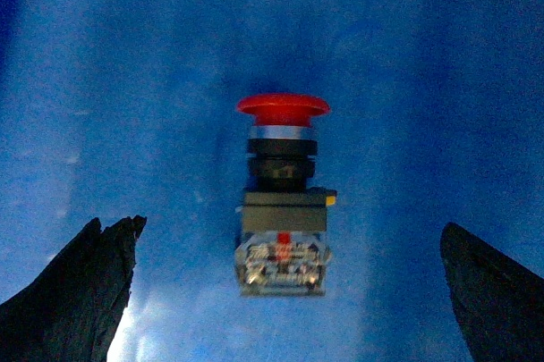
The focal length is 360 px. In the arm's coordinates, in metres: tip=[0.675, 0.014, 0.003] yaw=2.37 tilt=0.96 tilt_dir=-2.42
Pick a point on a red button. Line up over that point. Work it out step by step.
Red button: pixel (281, 192)
Where the gripper would land: (262, 257)
Offset right in the picture ≈ 0.007 m
Offset up in the picture ≈ 0.026 m
Picture right, in the arm's axes = (cos(yaw), sin(yaw)) = (cos(2.37), sin(2.37)) = (-0.717, 0.697)
Picture up, in the arm's axes = (-sin(yaw), cos(yaw)) = (-0.697, -0.717)
Move = offset right · picture right + offset up · picture up = 0.007 · (-0.717, 0.697) + 0.026 · (-0.697, -0.717) = (-0.023, -0.014) m
New position = tip + move = (0.675, 0.014) + (-0.023, -0.014) = (0.652, 0.000) m
Length of the move = √((-0.023)² + (-0.014)²) = 0.027 m
Lined up already (within 0.02 m)? 0.027 ≥ 0.02, so no
